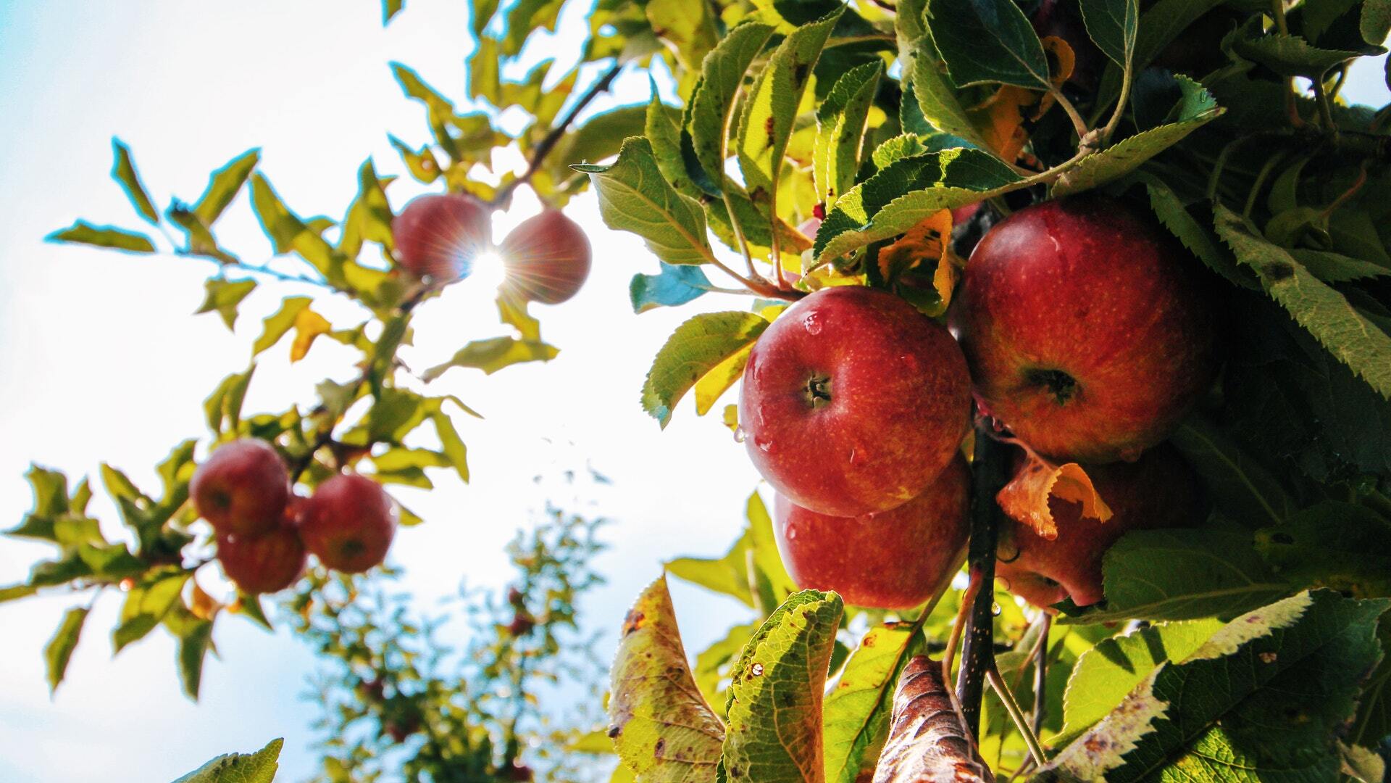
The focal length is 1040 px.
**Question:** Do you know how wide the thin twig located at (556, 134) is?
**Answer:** 0.009 metres

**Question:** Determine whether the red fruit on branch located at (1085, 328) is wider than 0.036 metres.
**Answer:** yes

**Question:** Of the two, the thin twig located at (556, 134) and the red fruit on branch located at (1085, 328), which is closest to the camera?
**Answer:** the red fruit on branch

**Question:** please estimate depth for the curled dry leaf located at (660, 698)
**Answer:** 0.299 metres

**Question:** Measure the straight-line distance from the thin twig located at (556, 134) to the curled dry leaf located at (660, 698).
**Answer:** 0.615 metres

